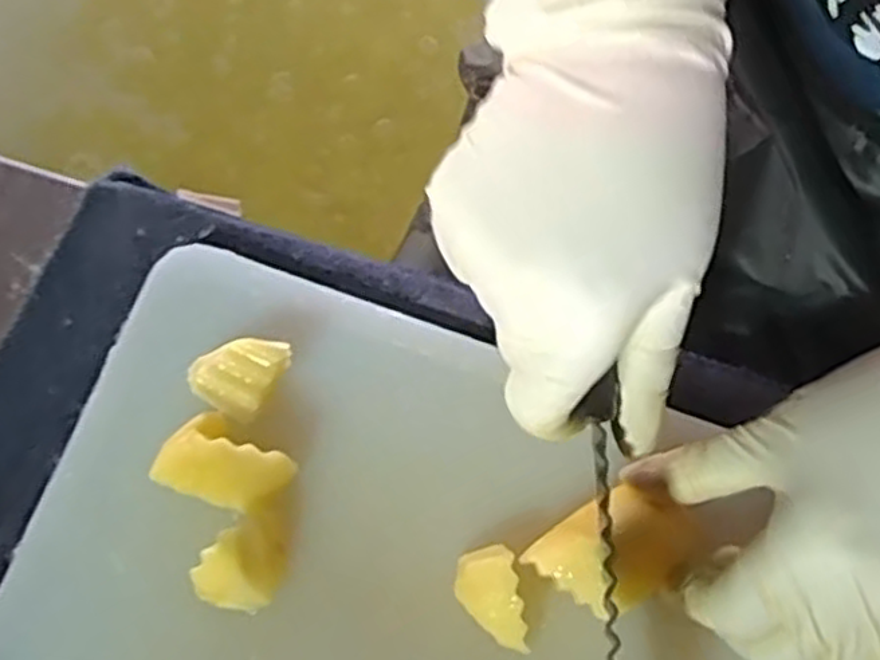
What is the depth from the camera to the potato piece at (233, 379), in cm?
32.3
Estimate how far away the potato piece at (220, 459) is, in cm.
30.8
